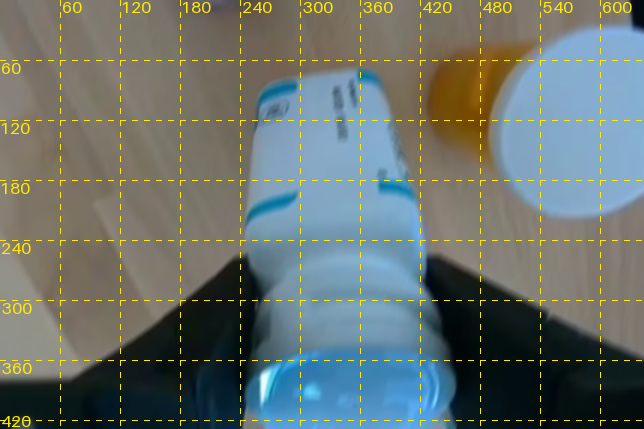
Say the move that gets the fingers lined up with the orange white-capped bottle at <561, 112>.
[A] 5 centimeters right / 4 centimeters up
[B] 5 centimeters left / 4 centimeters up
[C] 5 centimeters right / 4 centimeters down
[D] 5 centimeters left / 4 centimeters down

A

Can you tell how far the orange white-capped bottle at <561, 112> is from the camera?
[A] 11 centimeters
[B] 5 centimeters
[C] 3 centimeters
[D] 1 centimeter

A

